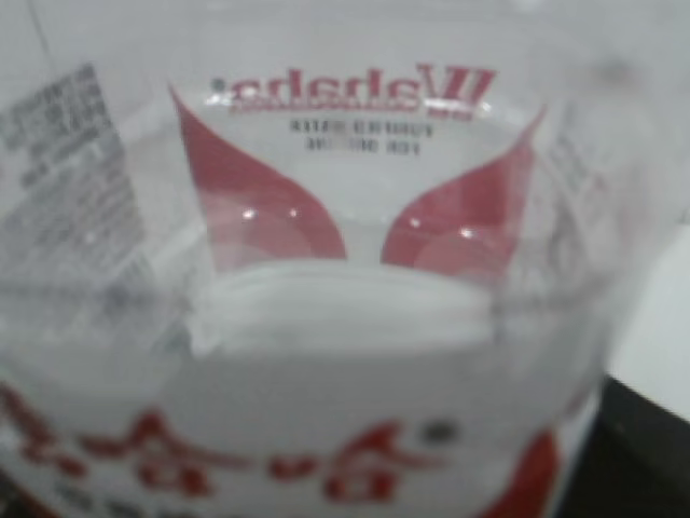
Operator: Depth reading at the spot at (642, 432)?
A: 37 mm
B: 19 mm
C: 74 mm
D: 10 mm
Robot: C
Operator: Is the spot at (632, 459) or the spot at (645, 334) the nearer one?
A: the spot at (632, 459)
B: the spot at (645, 334)
Robot: A
Operator: So how far away from us is the spot at (653, 462) in this picture?
A: 267 mm
B: 133 mm
C: 66 mm
D: 537 mm
Robot: C
Operator: Find the distance between the spot at (645, 334) and the spot at (638, 455).
A: 388 mm
B: 821 mm
C: 183 mm
Robot: C
